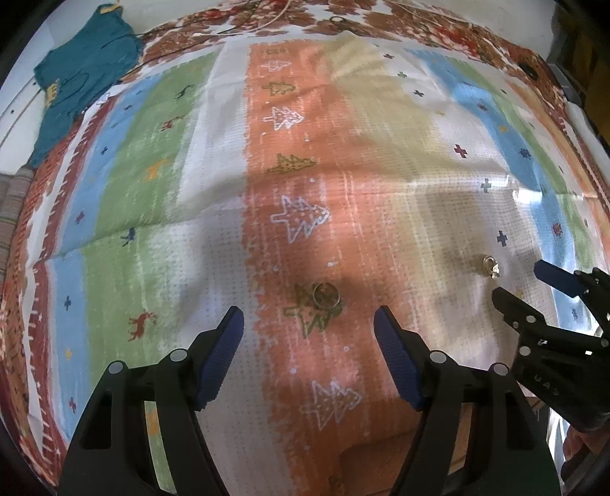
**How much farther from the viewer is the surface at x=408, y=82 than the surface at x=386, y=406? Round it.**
12 cm

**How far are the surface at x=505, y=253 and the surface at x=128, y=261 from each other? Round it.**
33 cm

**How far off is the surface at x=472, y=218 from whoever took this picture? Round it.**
18 cm

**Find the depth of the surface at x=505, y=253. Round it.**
16 cm

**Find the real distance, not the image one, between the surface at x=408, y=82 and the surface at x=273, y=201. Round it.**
28 cm

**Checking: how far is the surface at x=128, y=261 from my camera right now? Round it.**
15 cm

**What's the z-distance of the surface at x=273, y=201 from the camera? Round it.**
17 cm

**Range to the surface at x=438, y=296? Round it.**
16 cm

